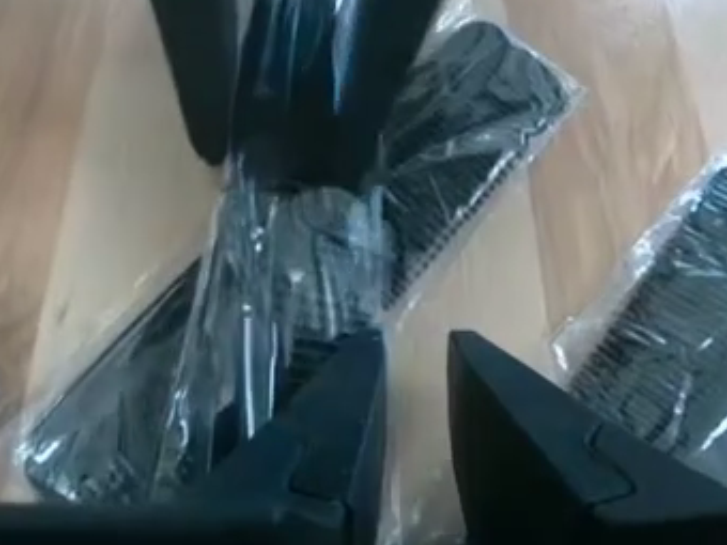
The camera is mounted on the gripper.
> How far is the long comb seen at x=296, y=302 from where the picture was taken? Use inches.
4.5 in
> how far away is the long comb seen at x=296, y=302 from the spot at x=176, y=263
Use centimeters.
2.2 cm
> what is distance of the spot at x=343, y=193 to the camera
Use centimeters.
12.4 cm
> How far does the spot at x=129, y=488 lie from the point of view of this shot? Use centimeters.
10.1 cm
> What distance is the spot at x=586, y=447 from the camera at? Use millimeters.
69 mm
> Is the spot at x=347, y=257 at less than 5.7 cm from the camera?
No
